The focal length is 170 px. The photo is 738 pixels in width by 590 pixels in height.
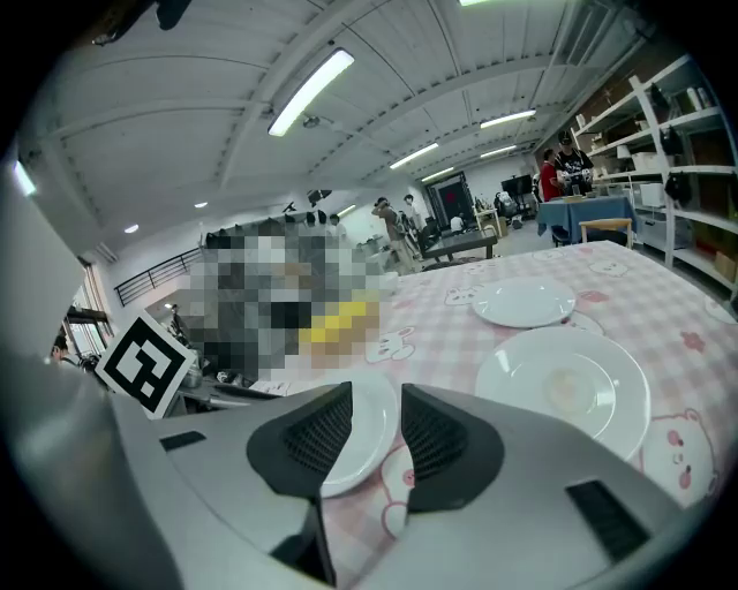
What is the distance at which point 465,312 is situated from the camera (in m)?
0.26

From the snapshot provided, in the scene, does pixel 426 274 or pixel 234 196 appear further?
pixel 234 196

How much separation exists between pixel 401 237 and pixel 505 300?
3215mm

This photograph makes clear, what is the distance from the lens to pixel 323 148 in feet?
8.26

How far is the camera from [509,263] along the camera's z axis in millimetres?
362

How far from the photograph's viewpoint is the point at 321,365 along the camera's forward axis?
0.27 m

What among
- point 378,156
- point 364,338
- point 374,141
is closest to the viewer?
point 364,338

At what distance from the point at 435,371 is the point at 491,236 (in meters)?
1.49

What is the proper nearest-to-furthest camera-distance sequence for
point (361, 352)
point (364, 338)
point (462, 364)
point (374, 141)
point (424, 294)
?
point (462, 364) → point (361, 352) → point (364, 338) → point (424, 294) → point (374, 141)

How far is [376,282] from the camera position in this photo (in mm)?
458

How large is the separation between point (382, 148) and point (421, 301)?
4247 millimetres

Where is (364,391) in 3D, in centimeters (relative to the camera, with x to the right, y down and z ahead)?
(-1.2, 11.1, 19.0)

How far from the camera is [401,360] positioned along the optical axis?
221mm

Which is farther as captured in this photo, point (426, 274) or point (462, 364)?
point (426, 274)

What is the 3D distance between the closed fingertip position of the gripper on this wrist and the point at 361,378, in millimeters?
114

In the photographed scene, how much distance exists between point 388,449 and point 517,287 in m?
0.31

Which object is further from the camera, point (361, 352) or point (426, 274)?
point (426, 274)

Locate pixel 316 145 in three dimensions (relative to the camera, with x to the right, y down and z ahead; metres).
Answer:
(-1.009, -2.621, 2.371)

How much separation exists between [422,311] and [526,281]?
203mm

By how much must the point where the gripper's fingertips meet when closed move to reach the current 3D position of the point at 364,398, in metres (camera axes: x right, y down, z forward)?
(-0.004, 0.061, 0.074)

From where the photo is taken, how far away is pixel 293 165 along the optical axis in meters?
2.65

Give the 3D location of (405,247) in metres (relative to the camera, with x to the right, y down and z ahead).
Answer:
(0.595, -0.975, 3.306)

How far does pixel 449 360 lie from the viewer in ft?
0.61

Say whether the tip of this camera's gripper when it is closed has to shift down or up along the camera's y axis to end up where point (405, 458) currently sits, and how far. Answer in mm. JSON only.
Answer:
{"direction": "down", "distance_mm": 74}

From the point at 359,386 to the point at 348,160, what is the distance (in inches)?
174.52

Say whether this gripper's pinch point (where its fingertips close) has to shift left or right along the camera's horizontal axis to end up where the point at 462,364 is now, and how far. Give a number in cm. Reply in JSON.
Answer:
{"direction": "right", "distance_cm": 10.3}

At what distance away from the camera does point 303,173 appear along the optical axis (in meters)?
3.09
